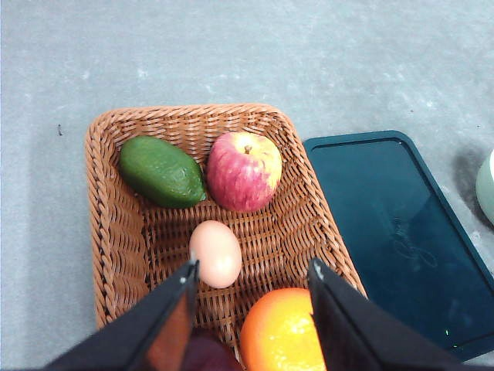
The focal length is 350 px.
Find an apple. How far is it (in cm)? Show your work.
Pixel: (244, 162)
Edge pixels: (243, 132), (243, 211)
Size in pixels = 211 - 132 = 79 px
True size: about 7.4 cm
Depth = focal length * true size / size in pixels = 350 * 7.4 / 79 = 32.8 cm
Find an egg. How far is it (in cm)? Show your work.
Pixel: (213, 245)
Edge pixels: (203, 222), (229, 284)
Size in pixels = sqrt((229 - 203)^2 + (284 - 222)^2) = 67 px
True size: about 5.8 cm
Depth = focal length * true size / size in pixels = 350 * 5.8 / 67 = 30.3 cm
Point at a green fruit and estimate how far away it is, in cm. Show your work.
Pixel: (160, 171)
Edge pixels: (122, 148), (204, 198)
Size in pixels = sqrt((204 - 122)^2 + (198 - 148)^2) = 96 px
True size: about 8.5 cm
Depth = focal length * true size / size in pixels = 350 * 8.5 / 96 = 31.0 cm
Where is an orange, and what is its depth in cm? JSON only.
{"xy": [279, 335], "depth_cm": 24.6}
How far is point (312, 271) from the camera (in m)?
0.117
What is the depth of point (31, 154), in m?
0.353
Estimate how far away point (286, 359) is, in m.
0.240
